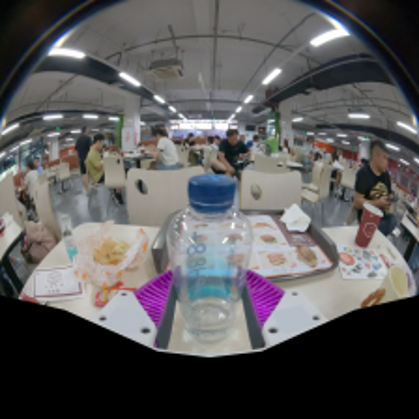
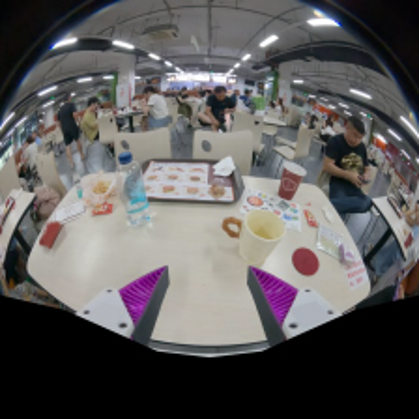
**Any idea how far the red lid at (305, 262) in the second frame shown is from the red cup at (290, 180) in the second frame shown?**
28.4 cm

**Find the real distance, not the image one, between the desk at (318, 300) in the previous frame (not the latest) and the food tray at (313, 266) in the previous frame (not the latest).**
~9.1 cm

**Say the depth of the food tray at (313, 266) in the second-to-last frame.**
About 28.2 cm from the camera.

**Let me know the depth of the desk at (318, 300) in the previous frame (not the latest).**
The camera is 20.5 cm from the desk at (318, 300) in the previous frame (not the latest).

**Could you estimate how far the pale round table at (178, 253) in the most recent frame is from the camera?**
Approximately 37.6 cm.

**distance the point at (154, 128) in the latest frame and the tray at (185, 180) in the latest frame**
Roughly 242.8 cm in a straight line.

